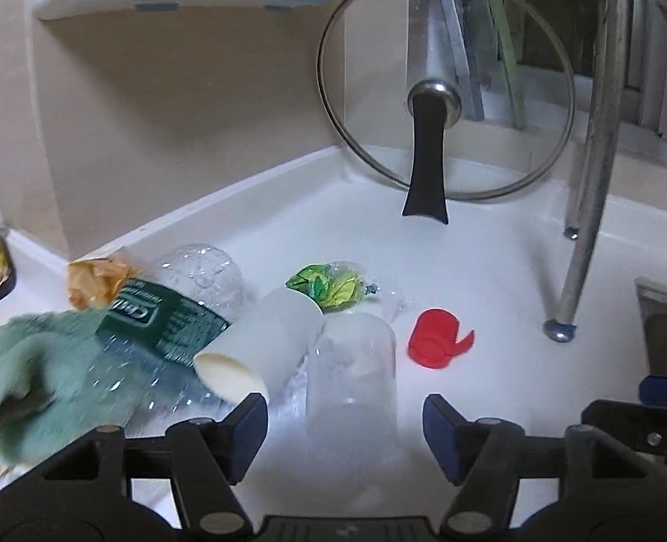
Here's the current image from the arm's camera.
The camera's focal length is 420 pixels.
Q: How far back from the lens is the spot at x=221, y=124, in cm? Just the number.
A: 42.6
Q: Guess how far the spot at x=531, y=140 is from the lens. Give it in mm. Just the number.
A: 520
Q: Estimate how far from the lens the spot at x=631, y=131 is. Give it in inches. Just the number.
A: 19.3
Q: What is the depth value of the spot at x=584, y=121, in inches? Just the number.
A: 18.3
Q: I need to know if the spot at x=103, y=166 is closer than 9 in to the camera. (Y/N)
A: N
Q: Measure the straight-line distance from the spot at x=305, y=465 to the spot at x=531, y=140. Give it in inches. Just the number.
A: 20.0
